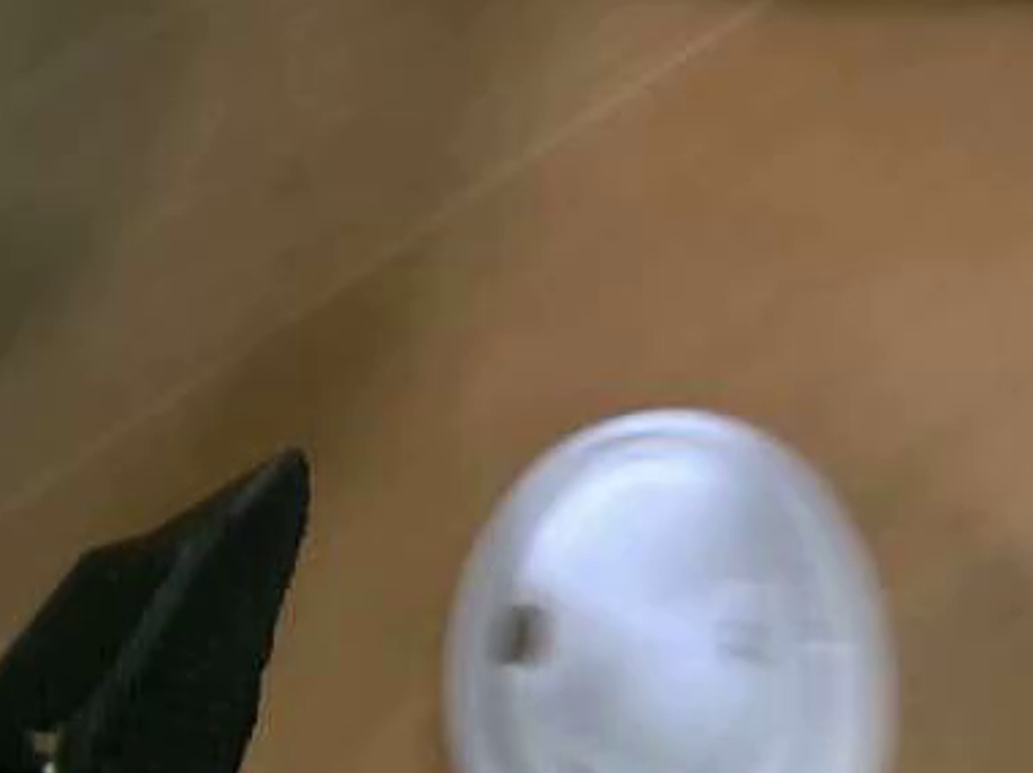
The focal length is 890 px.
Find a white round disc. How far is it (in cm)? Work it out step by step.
Pixel: (671, 684)
Opposite edges: (443, 687), (893, 687)
Span in the image = 893 - 443 = 450 px
Real span: about 10.4 cm
Distance = focal length * real span / span in the image = 890 * 10.4 / 450 = 20.6 cm
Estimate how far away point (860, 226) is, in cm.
24.1
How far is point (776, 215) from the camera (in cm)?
24.8
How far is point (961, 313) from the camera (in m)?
0.226
